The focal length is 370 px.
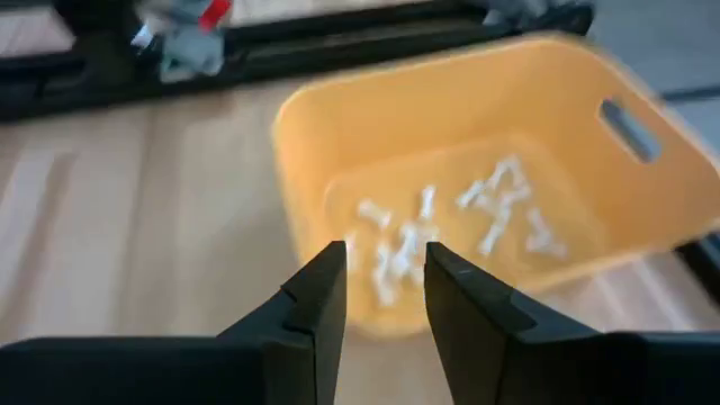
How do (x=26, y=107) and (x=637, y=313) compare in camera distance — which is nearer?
(x=637, y=313)

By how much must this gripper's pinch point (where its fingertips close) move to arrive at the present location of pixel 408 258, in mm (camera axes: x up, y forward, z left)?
(-17, 119, -21)

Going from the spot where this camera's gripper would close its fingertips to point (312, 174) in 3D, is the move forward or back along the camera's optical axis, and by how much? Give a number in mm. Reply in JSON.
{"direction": "forward", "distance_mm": 125}

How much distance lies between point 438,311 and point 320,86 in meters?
0.152

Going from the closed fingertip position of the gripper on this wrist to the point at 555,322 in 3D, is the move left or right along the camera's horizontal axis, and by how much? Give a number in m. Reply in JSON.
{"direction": "right", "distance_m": 0.024}

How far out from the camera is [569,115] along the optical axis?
9.63 inches

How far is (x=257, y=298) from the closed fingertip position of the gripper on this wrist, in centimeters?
13.8

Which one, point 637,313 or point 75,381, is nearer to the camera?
point 75,381

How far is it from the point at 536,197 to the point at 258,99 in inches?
9.32

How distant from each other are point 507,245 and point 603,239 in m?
0.060

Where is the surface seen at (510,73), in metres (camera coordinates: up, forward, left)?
(0.085, 0.243, -0.102)

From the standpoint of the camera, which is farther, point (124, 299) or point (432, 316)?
point (124, 299)

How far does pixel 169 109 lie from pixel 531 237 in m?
0.303

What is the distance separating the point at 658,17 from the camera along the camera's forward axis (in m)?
1.788

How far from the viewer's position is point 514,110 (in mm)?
266

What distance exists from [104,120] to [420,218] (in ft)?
0.906

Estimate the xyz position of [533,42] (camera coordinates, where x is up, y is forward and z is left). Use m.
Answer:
(0.101, 0.229, -0.112)

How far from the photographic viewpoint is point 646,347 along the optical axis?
0.036 meters

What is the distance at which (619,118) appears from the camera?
21.8 centimetres

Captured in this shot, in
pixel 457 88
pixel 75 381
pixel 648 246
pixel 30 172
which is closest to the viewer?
pixel 75 381

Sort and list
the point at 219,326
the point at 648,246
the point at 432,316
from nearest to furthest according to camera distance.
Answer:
the point at 432,316, the point at 648,246, the point at 219,326

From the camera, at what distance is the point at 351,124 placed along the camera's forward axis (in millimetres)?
233

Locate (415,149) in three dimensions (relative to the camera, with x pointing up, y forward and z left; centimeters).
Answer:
(3.8, 26.7, -4.2)

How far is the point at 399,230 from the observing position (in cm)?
23.9

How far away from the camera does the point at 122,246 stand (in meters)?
0.241

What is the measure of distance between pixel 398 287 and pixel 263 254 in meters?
0.089

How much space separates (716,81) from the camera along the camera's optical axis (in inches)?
60.11
